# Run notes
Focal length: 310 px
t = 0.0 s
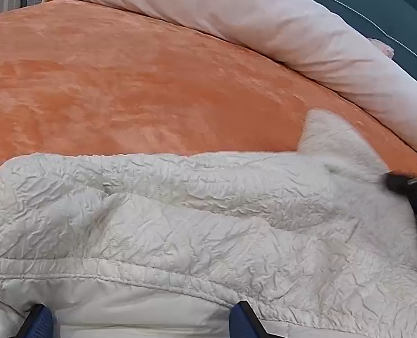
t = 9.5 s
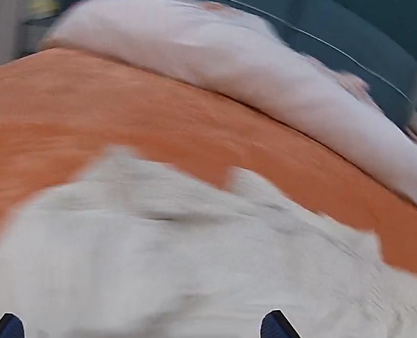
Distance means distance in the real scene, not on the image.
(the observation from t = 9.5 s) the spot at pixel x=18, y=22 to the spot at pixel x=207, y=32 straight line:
125.5 centimeters.
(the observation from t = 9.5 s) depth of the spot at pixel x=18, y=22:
138.3 centimeters.
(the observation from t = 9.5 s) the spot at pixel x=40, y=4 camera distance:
149.1 centimeters.
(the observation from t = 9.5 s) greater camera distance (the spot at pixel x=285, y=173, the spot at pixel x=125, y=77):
The spot at pixel x=125, y=77.
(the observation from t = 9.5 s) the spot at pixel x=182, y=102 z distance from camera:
69.3 centimeters.
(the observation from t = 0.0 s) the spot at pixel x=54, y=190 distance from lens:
10.5 centimeters.
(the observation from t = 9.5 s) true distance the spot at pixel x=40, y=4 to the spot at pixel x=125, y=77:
133.6 centimeters.
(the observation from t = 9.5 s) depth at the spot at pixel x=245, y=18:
126.9 centimeters.
